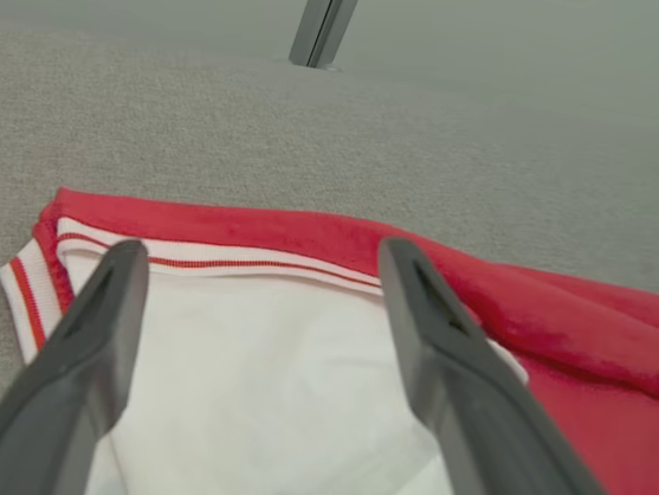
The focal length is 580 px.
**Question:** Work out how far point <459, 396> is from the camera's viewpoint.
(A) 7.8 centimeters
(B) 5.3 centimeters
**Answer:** (A)

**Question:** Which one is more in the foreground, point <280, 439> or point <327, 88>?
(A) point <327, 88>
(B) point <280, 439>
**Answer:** (B)

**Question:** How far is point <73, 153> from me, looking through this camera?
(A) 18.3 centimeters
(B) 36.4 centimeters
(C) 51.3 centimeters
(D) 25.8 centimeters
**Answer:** (D)

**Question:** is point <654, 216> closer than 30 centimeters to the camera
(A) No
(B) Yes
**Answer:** (A)

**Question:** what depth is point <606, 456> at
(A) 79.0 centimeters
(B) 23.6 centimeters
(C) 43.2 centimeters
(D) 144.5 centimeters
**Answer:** (B)

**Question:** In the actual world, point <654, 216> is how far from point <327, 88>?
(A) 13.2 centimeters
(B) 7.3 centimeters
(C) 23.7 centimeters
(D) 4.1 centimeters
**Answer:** (C)

